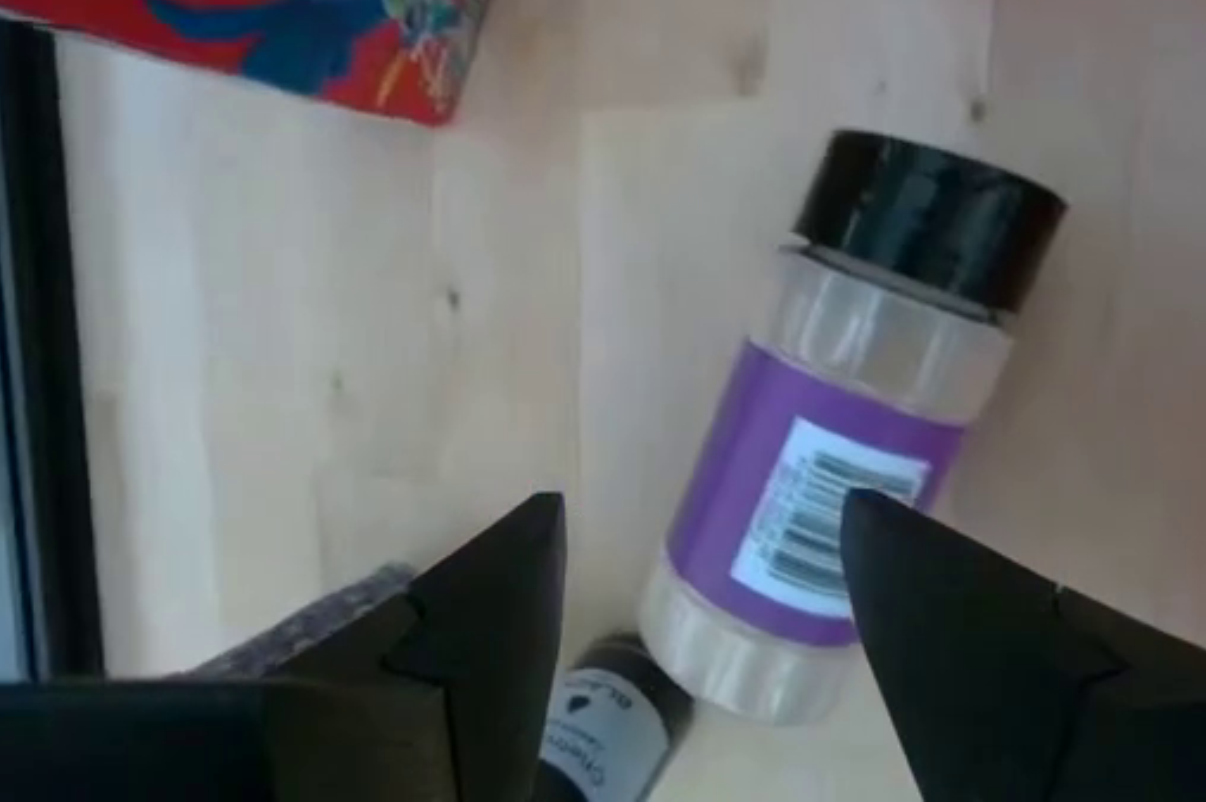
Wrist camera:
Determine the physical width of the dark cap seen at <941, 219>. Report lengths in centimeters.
Roughly 2.0 centimeters
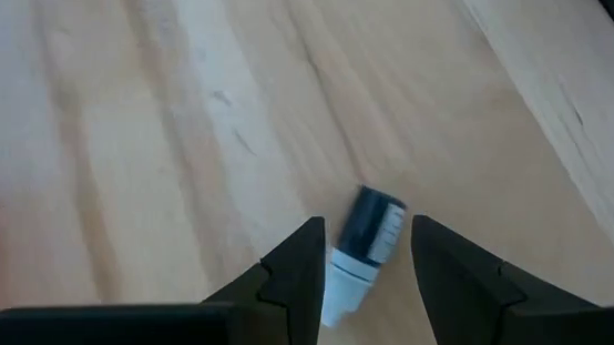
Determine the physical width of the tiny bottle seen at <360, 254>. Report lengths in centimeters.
Roughly 1.7 centimeters
